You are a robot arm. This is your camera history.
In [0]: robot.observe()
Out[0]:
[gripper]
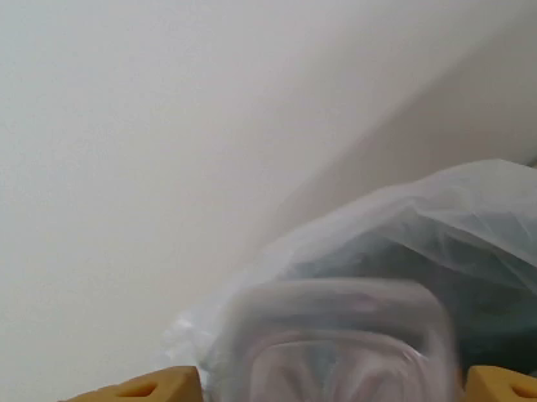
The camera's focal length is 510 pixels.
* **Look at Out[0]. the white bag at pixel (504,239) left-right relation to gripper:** right
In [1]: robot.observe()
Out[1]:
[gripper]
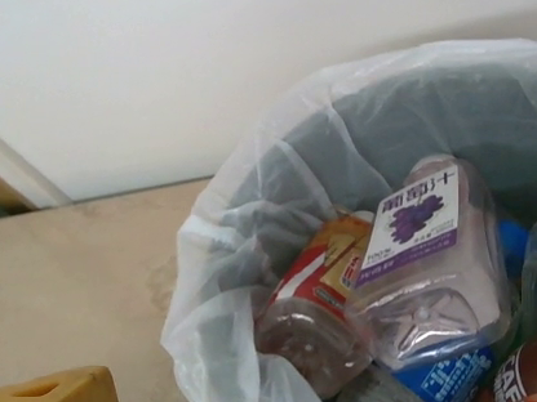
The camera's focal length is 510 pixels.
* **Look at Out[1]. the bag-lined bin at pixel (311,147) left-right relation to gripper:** left
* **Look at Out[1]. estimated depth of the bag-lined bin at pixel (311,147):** 31.0 centimetres
